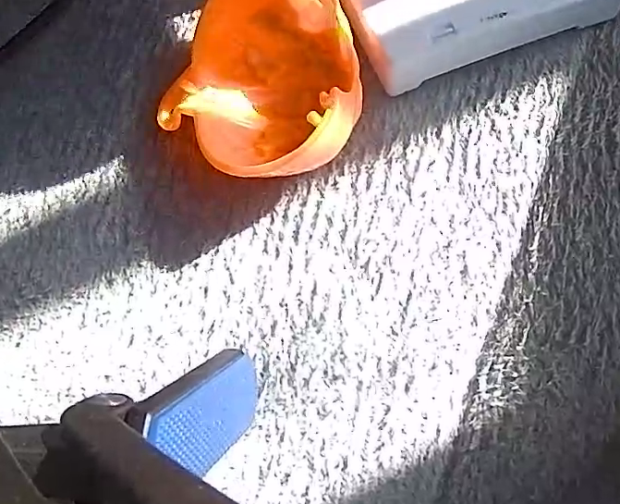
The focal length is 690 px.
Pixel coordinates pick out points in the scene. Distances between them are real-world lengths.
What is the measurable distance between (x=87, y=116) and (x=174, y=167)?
32 millimetres

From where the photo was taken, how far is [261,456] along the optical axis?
0.488 ft

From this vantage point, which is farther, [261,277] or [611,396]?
[261,277]

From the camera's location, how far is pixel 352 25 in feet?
0.591

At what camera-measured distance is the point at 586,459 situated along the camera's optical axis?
139mm

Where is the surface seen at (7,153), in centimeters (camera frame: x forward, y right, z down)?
(18.2, -8.7, -2.6)

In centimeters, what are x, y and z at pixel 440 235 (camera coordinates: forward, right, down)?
(16.4, 3.1, -0.4)

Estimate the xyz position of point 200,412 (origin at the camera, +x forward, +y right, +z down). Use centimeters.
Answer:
(12.1, -2.0, 2.8)

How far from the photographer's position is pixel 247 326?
0.525ft

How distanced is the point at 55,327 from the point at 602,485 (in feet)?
0.435

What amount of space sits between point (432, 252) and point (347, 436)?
4.8 cm

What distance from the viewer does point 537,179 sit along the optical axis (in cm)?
16.6

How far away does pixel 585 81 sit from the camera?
175 millimetres

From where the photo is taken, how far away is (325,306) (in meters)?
0.161

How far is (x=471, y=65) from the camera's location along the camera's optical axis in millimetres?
181

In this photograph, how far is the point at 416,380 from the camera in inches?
5.99

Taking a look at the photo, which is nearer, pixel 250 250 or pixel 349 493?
pixel 349 493

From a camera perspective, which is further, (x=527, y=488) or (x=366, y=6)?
(x=366, y=6)

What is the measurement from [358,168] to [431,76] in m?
0.033

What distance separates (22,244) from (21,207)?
1.1 centimetres

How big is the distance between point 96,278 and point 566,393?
115 mm
